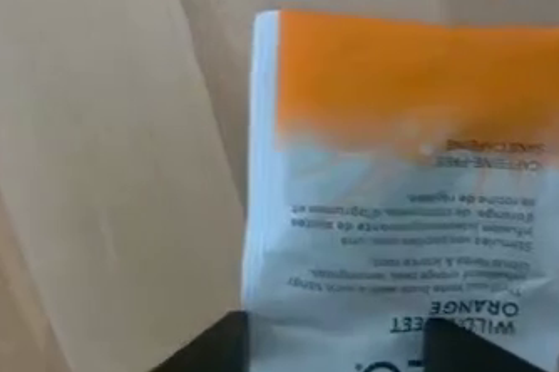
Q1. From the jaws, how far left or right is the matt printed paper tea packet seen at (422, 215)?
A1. Right by 1.4cm

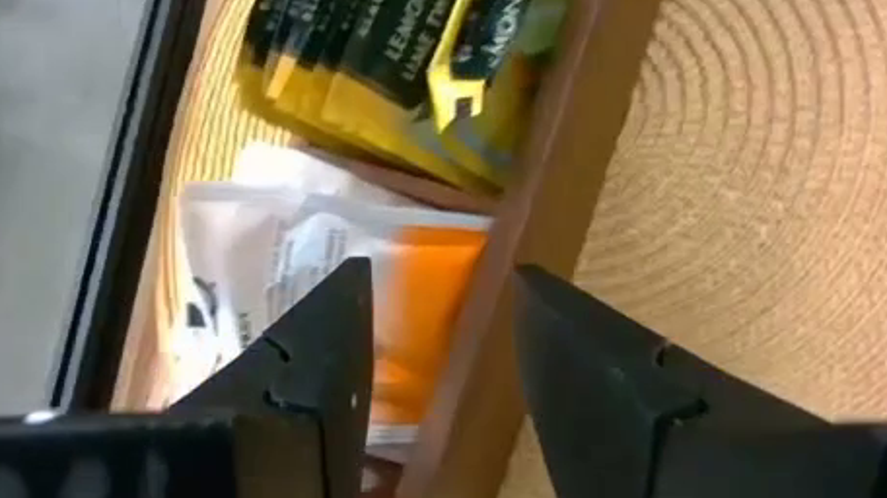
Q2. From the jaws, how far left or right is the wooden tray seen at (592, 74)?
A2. Right by 4.2cm

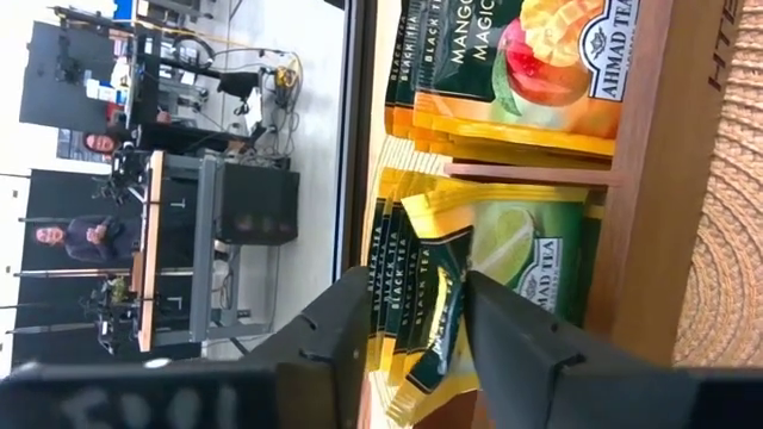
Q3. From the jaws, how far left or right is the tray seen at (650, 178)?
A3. Right by 6.2cm

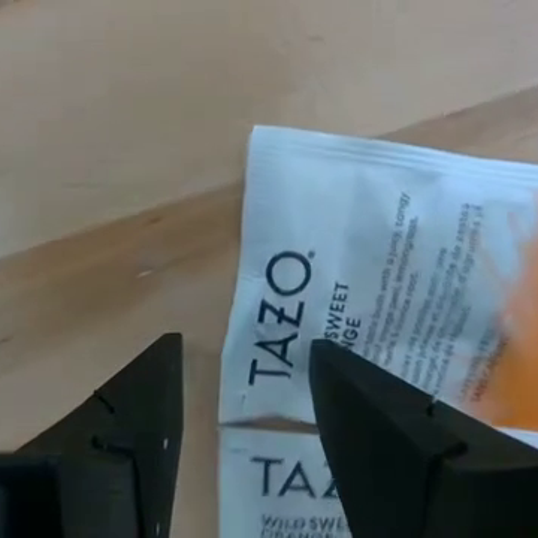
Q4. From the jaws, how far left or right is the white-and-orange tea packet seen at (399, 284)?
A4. Right by 3.2cm

